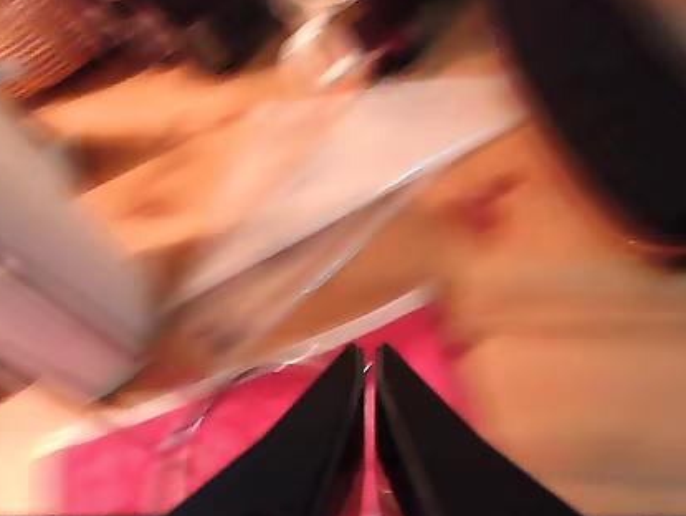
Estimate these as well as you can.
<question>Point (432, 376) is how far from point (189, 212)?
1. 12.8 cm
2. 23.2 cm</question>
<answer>2. 23.2 cm</answer>
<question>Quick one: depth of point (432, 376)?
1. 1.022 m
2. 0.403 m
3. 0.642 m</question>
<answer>2. 0.403 m</answer>
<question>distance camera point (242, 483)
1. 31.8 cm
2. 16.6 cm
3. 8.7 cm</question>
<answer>3. 8.7 cm</answer>
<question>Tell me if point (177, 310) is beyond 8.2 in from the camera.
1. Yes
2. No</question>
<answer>1. Yes</answer>
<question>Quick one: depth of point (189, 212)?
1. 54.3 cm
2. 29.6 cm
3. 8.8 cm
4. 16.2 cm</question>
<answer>1. 54.3 cm</answer>
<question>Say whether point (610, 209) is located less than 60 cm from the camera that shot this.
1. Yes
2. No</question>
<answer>1. Yes</answer>
